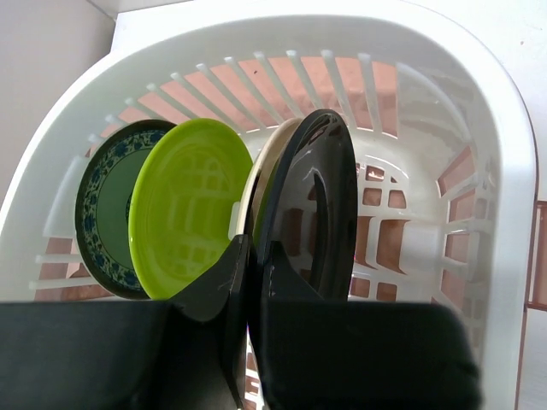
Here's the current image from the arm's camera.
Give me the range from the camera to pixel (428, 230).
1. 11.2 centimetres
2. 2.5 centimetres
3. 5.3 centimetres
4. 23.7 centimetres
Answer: 4
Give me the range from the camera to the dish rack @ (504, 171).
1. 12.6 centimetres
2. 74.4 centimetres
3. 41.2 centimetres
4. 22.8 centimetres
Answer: 1
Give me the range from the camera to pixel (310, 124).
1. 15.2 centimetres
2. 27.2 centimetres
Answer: 1
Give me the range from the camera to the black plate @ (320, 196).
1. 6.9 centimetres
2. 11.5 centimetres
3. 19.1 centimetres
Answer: 3
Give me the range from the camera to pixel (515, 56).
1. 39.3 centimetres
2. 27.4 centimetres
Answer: 2
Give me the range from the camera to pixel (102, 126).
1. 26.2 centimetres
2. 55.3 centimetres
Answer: 1
